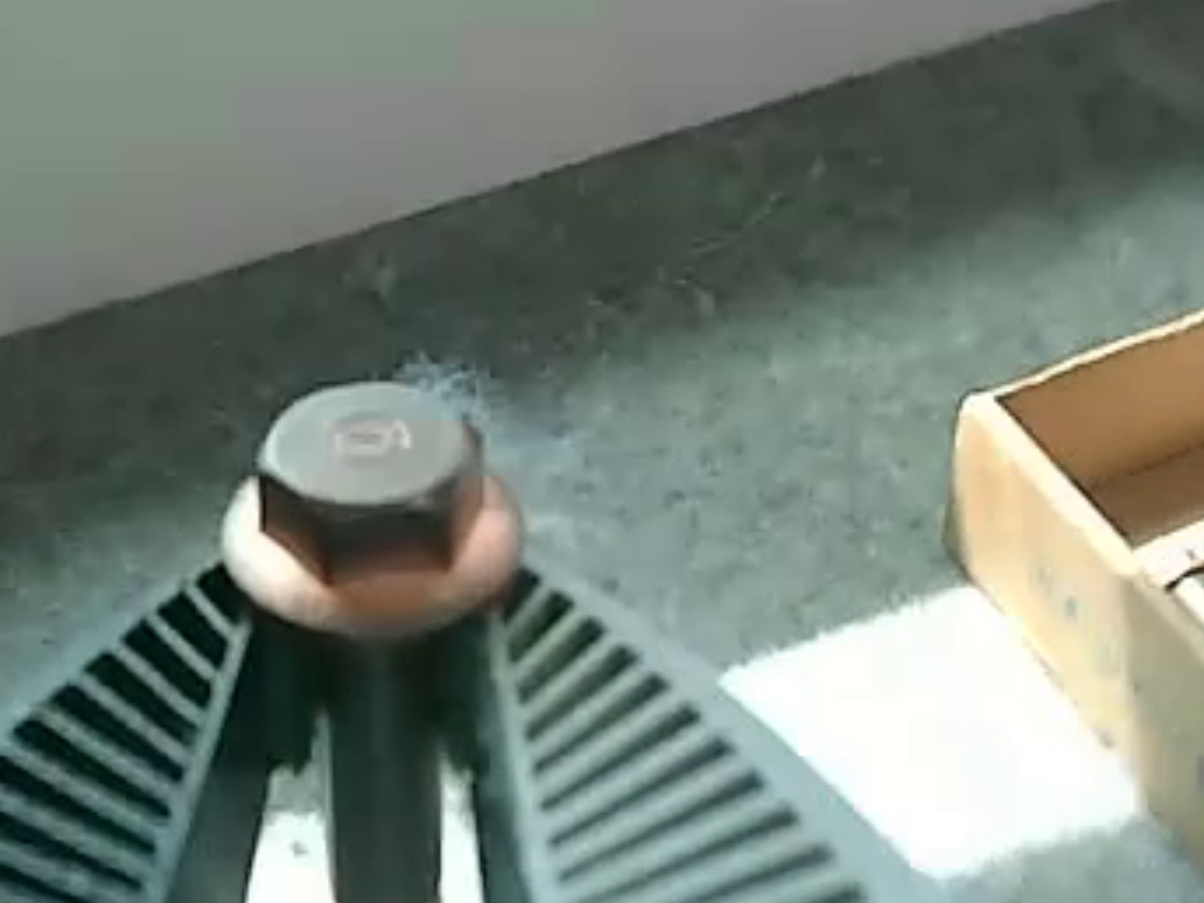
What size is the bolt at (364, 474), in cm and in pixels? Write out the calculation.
Real span ≈ 1.7 cm
Edges: (261, 482), (484, 466)
Span in pixels = √((484 − 261)² + (482 − 466)²) = 224 px
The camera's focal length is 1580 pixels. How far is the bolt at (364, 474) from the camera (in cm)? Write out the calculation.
Depth = focal length × real span ÷ span in pixels = 1580 × 1.7 ÷ 224 = 12.0 cm
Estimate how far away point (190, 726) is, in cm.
10.2
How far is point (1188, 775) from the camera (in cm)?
32.0
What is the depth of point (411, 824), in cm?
11.9
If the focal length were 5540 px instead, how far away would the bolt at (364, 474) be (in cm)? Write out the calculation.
Depth = focal length × real span ÷ span in pixels = 5540 × 1.7 ÷ 224 = 42.0 cm
